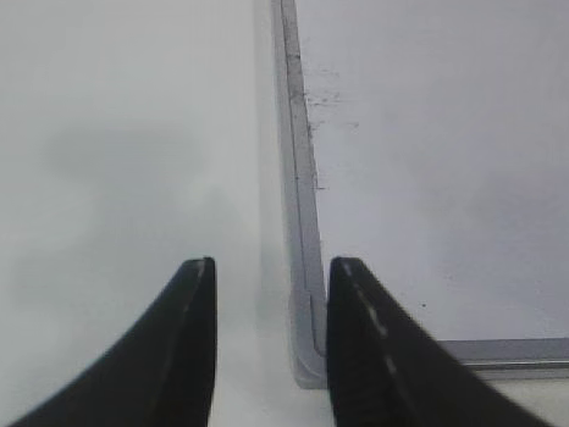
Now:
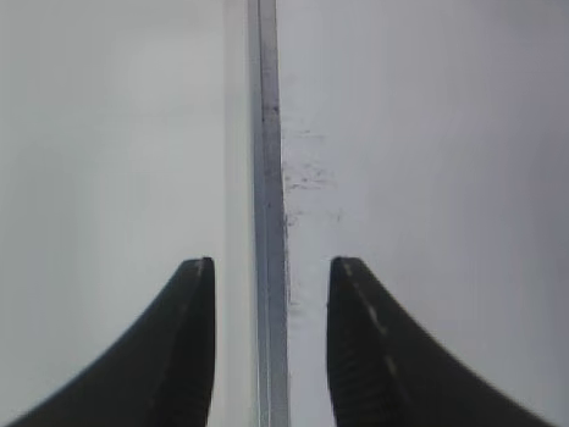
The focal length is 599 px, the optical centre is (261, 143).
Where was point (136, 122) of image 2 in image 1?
[184, 68]
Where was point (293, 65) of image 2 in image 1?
[310, 30]
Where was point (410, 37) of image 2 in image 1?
[403, 12]
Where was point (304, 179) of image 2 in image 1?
[324, 100]
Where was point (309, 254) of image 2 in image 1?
[331, 149]
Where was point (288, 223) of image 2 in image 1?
[312, 128]
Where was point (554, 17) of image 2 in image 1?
out of view
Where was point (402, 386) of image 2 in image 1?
on the gripper
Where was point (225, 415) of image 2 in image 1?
[261, 270]
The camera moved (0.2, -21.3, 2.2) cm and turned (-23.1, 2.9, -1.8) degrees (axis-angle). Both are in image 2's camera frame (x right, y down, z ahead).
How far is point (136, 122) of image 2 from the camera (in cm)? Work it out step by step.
Same point in image 1: (184, 68)
Lens distortion: small
Corrected for the turn = (184, 68) rotated by (23.1, -2.9, 1.8) degrees = (146, -212)
Disparity in y = -212 - 122 = -334 px
Pixels from centre = -212 - 143 = -355 px
Depth = (focal length * move down - pixels from centre * move ahead) / disparity = (599 * (-21.3) - (-355) * 2.2) / (-334) = (-12758.7 - (-781)) / (-334) = -11977.7 / (-334) = 35.9 cm
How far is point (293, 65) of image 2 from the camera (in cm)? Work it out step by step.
Same point in image 1: (310, 30)
Lens distortion: small
Corrected for the turn = (310, 30) rotated by (23.1, -2.9, 1.8) degrees = (294, -255)
Disparity in y = -255 - 65 = -320 px
Pixels from centre = -255 - 143 = -398 px
Depth = (focal length * move down - pixels from centre * move ahead) / disparity = (599 * (-21.3) - (-398) * 2.2) / (-320) = (-12758.7 - (-875.6)) / (-320) = -11883.1 / (-320) = 37.1 cm
